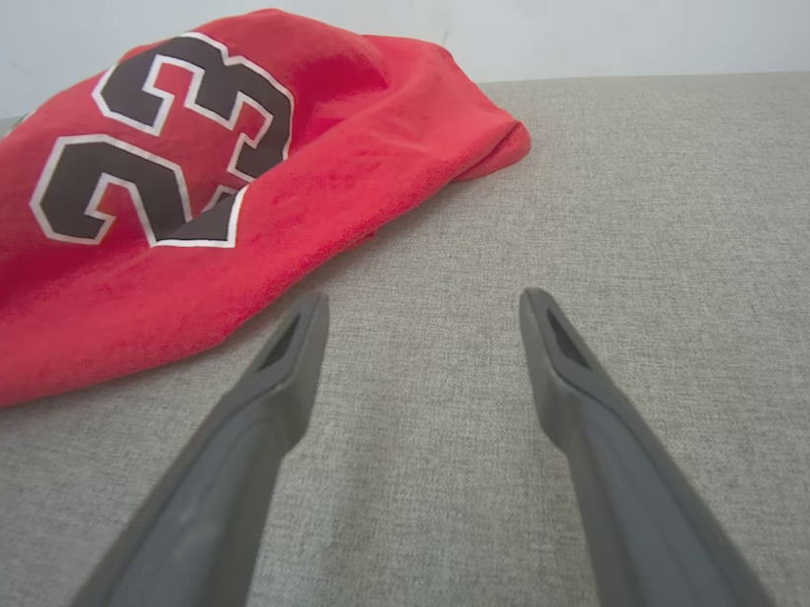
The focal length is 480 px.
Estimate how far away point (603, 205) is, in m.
0.212
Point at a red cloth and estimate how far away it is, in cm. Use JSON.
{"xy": [25, 278], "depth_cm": 15.9}
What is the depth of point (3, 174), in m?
0.146
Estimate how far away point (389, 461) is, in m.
0.140
